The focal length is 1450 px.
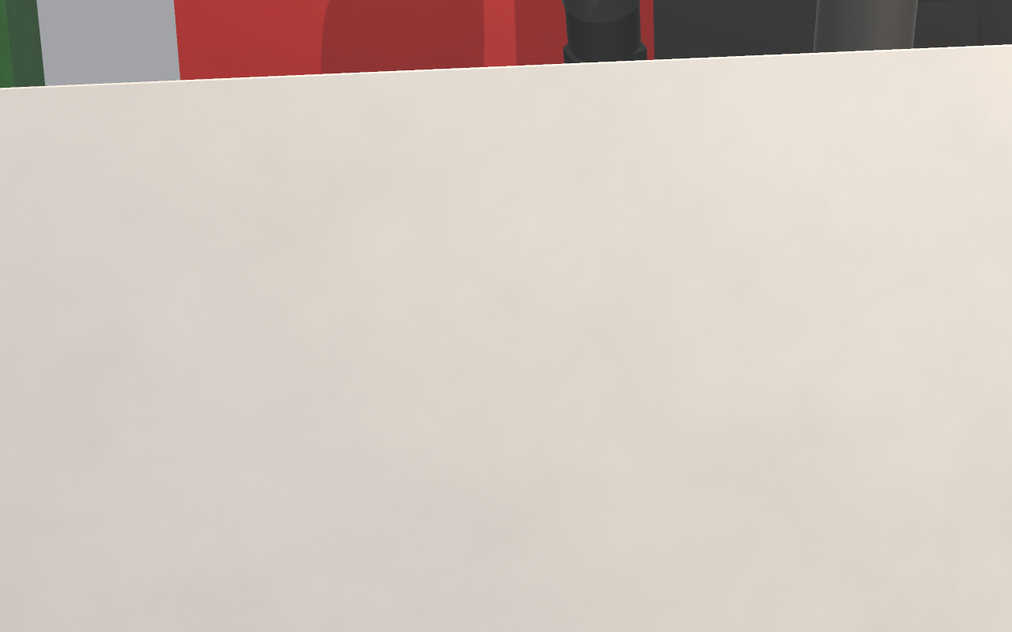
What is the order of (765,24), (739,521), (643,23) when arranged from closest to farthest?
(739,521) < (765,24) < (643,23)

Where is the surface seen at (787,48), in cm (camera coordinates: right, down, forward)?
(25.9, -24.6, 133.6)

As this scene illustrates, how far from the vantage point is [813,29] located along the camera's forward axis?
1.33 m

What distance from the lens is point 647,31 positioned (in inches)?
62.19

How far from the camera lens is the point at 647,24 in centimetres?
157.8

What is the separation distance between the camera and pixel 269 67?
1543mm

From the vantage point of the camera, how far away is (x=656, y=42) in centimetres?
136.6

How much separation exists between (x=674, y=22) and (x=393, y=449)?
2.896ft

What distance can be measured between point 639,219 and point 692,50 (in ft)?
2.75

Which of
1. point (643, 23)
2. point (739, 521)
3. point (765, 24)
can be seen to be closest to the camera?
point (739, 521)

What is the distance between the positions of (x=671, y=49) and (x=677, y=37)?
0.47 inches

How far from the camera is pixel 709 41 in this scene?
135.3 centimetres

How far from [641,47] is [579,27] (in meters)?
0.07

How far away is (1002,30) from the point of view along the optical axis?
1.29 metres

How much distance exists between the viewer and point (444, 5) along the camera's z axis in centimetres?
155.1

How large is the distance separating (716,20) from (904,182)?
81.5 centimetres

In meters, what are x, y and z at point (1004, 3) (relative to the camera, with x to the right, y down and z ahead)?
(0.440, -0.276, 1.281)

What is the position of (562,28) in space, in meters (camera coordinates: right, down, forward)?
(0.061, -0.311, 1.569)

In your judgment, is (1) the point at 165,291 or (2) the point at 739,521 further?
(2) the point at 739,521

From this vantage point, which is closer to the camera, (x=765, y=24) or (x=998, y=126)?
(x=998, y=126)

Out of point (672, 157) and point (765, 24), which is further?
point (765, 24)

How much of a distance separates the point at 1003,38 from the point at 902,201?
2.630 feet

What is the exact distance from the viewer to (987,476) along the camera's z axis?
0.59 metres
